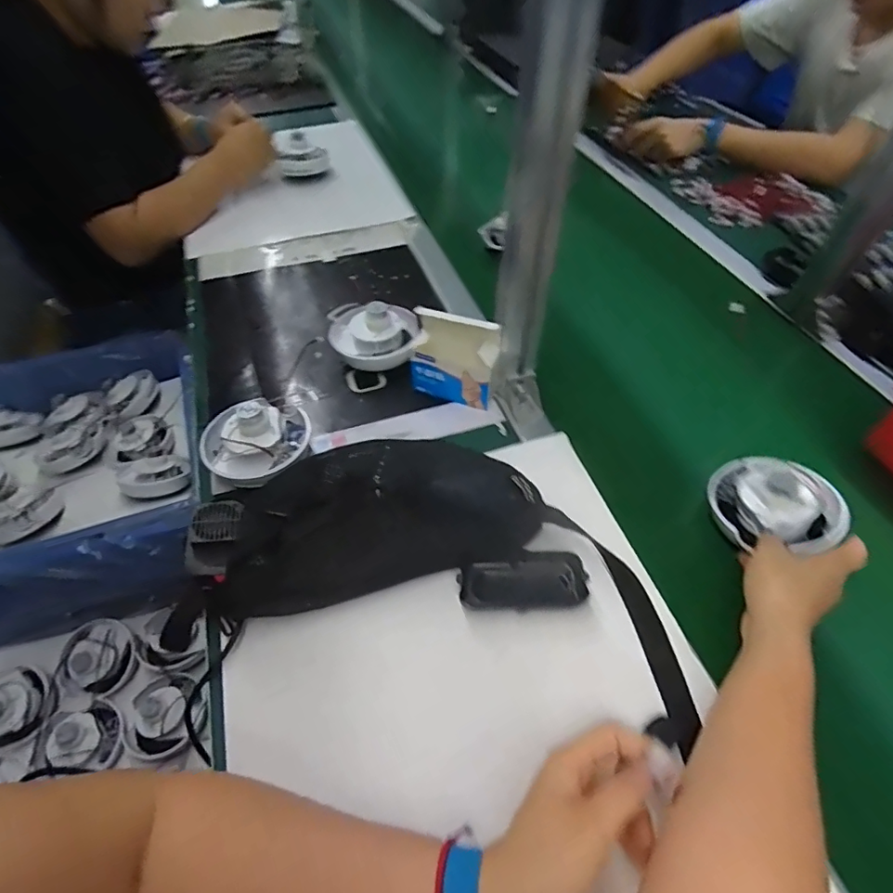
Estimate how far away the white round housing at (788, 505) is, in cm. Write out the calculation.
Endpoints: (707, 502), (849, 508)
True size ≈ 13.2 cm
Apparent size = sqrt((849 - 707)^2 + (508 - 502)^2) = 142 px
Focal length ≈ 530 px
Distance = focal length * true size / apparent size = 530 * 13.2 / 142 = 49.3 cm
